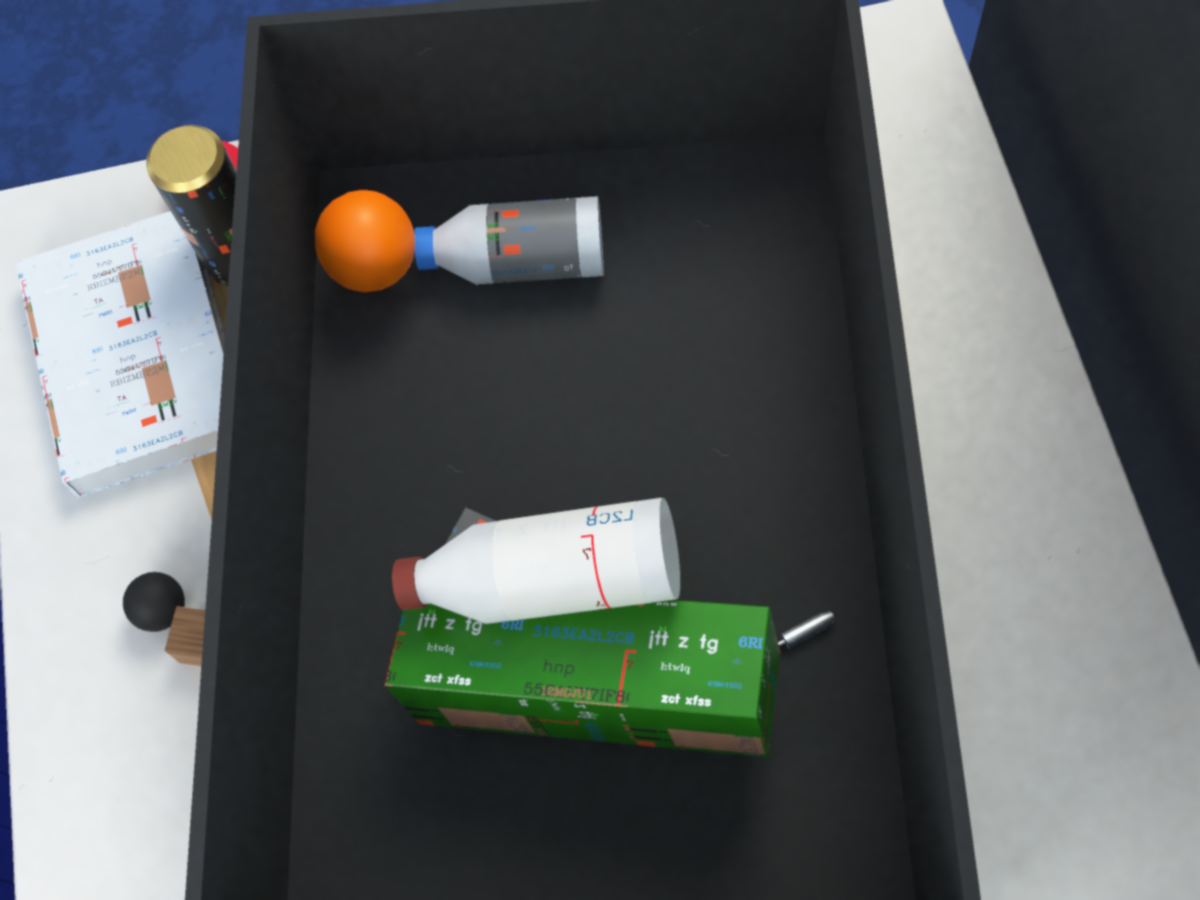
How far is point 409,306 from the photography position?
1.076 meters

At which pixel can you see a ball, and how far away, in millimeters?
[152,601], 961 millimeters

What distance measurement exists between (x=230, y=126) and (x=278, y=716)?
1558 millimetres

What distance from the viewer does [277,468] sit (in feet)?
3.127

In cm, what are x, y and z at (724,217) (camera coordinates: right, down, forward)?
(9.2, -17.1, 108.8)

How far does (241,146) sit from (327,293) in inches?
6.63

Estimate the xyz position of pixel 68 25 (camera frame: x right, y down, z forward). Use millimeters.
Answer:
(-854, -682, 2380)

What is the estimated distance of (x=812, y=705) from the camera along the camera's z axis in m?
0.941

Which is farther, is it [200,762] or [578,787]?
[578,787]

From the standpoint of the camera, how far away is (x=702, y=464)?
3.319ft

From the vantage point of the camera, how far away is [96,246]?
1084mm

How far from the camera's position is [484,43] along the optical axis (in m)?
1.001

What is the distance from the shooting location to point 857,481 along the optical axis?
3.278 feet

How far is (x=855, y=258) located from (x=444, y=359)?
29.7 centimetres

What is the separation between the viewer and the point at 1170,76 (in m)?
0.907

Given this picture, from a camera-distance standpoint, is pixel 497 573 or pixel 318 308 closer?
pixel 497 573

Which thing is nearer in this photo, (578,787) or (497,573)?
(497,573)

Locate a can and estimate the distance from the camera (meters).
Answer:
[197, 191], 0.978 meters

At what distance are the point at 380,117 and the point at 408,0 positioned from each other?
137.6cm
